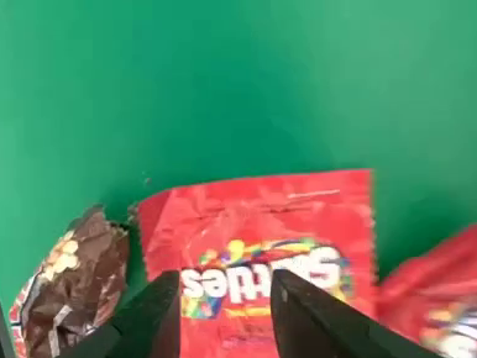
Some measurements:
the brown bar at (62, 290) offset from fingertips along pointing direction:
0.9 inches.
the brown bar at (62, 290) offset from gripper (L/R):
2.1 inches to the left.
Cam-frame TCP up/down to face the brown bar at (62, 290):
Down.
